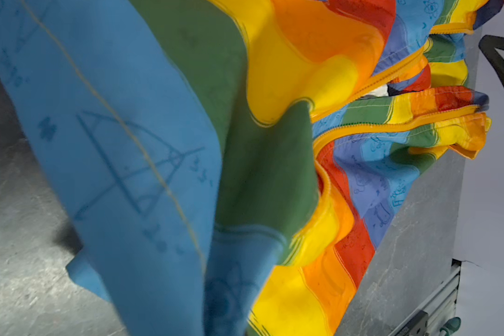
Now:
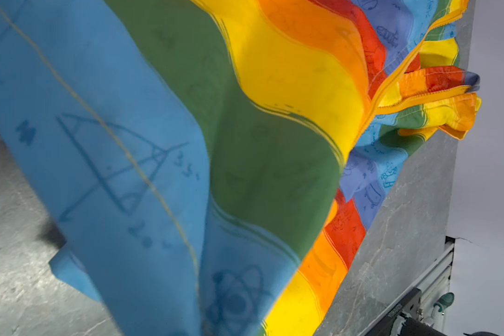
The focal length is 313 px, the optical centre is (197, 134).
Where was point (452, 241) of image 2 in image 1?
[459, 264]
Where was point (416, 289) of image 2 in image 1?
[423, 312]
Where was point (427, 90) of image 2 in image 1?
[438, 109]
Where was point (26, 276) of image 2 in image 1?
[40, 283]
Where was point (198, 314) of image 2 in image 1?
moved
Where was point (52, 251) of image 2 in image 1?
[68, 257]
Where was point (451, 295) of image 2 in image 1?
[457, 320]
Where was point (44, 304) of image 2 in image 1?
[56, 313]
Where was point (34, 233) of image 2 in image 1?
[51, 239]
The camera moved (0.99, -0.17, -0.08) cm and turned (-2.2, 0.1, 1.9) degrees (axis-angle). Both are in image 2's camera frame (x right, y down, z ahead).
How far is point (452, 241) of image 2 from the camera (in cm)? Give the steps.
Same point in image 1: (459, 264)
Lens distortion: small, but non-square pixels can throw off triangulation
Depth ≈ 65.2 cm
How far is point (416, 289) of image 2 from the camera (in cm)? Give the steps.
Same point in image 1: (423, 312)
Lens distortion: small, but non-square pixels can throw off triangulation
Depth ≈ 51.9 cm
